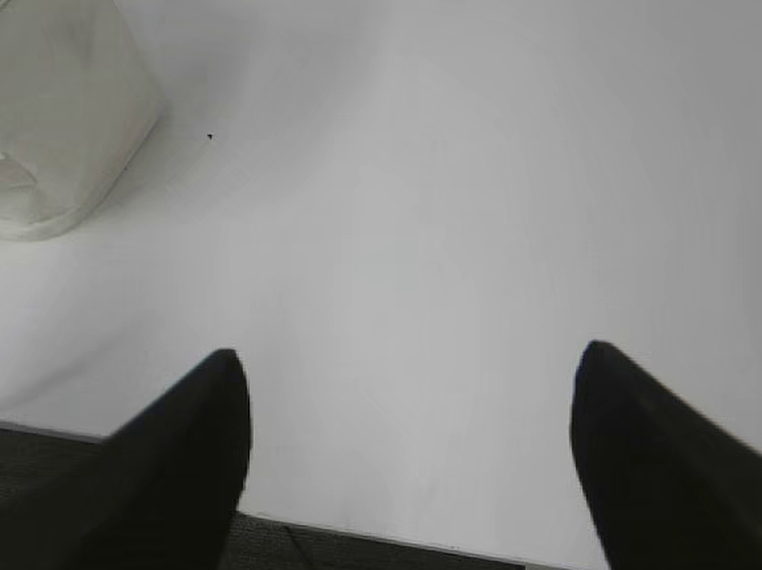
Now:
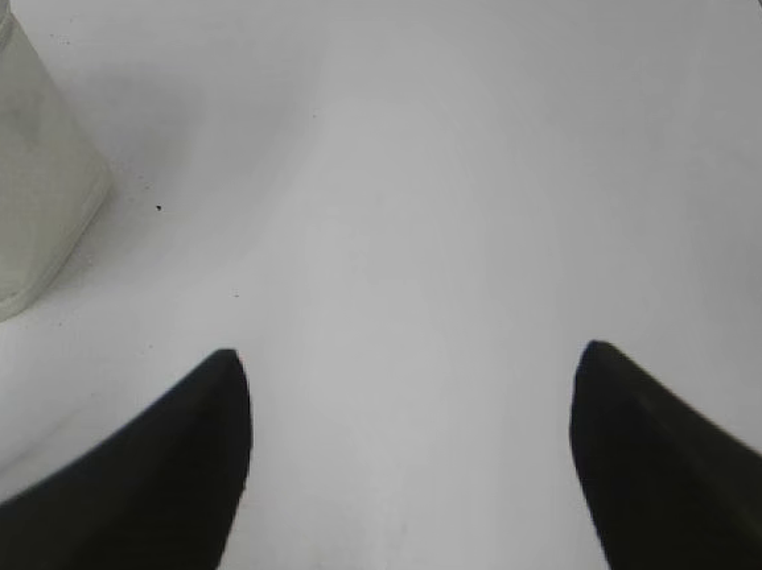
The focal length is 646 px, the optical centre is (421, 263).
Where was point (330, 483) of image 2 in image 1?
[362, 437]
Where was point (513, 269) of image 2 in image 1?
[570, 236]
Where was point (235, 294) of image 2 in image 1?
[281, 235]
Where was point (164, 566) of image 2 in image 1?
on the gripper
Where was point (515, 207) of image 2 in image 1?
[579, 170]
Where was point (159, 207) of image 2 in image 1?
[210, 136]
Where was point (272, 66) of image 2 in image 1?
out of view
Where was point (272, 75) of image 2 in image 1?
[335, 3]
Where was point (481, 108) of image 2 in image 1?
[553, 57]
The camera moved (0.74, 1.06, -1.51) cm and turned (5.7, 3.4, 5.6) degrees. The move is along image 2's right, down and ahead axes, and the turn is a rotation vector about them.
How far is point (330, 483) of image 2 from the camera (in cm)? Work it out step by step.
Same point in image 1: (362, 437)
Lens distortion: small
Corrected for the turn = (362, 437) rotated by (-5.7, -3.4, -5.6) degrees = (342, 517)
Disparity in y = 517 - 483 = 34 px
Pixels from centre = 517 - 263 = 254 px
Depth = (focal length * move down - pixels from centre * move ahead) / disparity = (646 * 1.06 - 254 * (-1.51)) / 34 = (684.76 - (-383.54)) / 34 = 1068.3 / 34 = 31.4 cm
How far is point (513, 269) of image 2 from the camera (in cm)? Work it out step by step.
Same point in image 1: (570, 236)
Lens distortion: small
Corrected for the turn = (570, 236) rotated by (-5.7, -3.4, -5.6) degrees = (530, 288)
Disparity in y = 288 - 269 = 19 px
Pixels from centre = 288 - 263 = 25 px
Depth = (focal length * move down - pixels from centre * move ahead) / disparity = (646 * 1.06 - 25 * (-1.51)) / 19 = (684.76 - (-37.75)) / 19 = 722.51 / 19 = 38.0 cm
